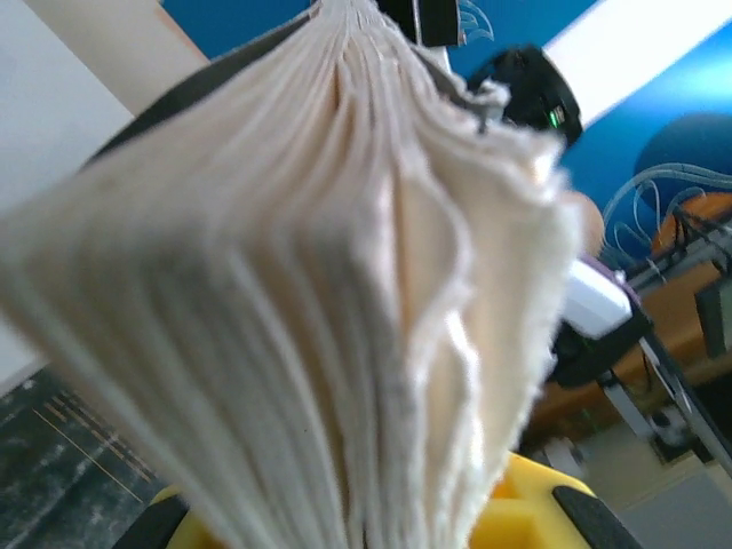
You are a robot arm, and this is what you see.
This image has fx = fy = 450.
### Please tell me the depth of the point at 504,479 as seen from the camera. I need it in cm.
6.5 centimeters

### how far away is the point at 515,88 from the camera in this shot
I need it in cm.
26.2 centimeters

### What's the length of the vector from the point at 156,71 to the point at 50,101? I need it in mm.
194 millimeters

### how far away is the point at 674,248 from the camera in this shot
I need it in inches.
25.5 inches

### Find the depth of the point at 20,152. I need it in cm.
46.2 centimeters

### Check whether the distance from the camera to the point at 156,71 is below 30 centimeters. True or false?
false

